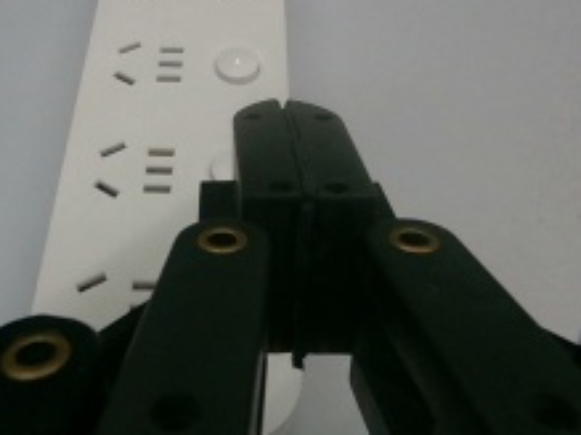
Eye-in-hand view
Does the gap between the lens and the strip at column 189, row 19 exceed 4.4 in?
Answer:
yes
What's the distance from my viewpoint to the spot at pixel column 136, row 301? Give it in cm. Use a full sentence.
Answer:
The spot at pixel column 136, row 301 appears at a camera distance of 14.6 cm.
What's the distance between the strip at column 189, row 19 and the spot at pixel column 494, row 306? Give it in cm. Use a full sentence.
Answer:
Going straight from the strip at column 189, row 19 to the spot at pixel column 494, row 306 covers 16.2 cm.
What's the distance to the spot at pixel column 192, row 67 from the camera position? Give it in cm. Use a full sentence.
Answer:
The spot at pixel column 192, row 67 appears at a camera distance of 18.7 cm.
